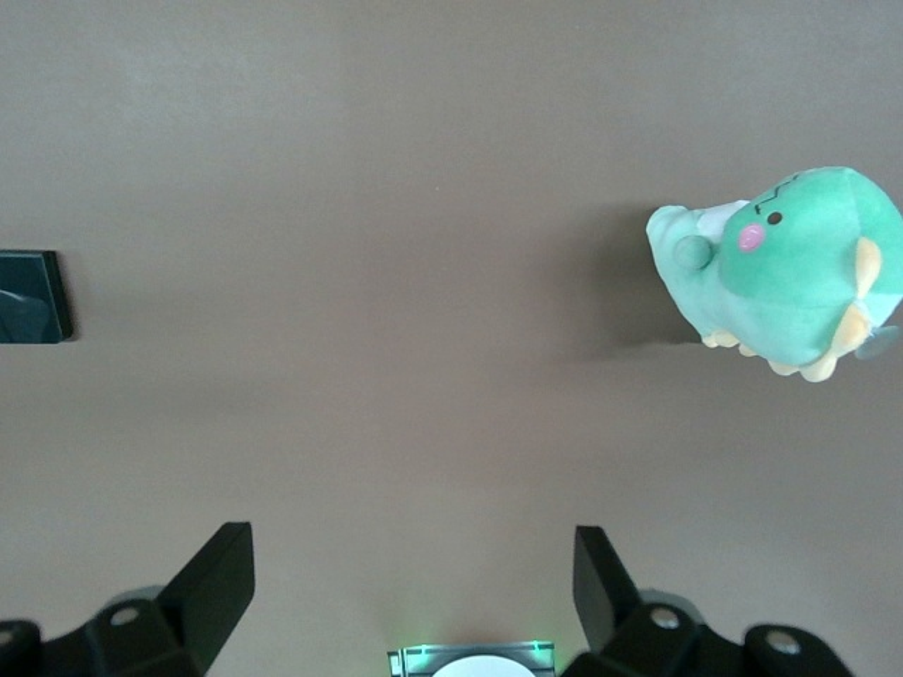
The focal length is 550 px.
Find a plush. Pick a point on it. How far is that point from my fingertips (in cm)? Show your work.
Where the fingertips would meet: pixel (419, 539), depth: about 16.4 cm
Plush: pixel (788, 275), depth: about 32.4 cm
Forward = object depth - fingertip depth = 32.4 - 16.4 = 16.0 cm
Right of the fingertips: about 21.0 cm
Down from the fingertips: about -9.9 cm
Distance = sqrt(forward^2 + right^2 + down^2) = sqrt(16.0^2 + 21.0^2 + (-9.9)^2) = 28.2 cm
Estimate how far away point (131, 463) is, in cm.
55.4
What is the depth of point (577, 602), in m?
0.142
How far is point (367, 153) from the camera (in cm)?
45.8
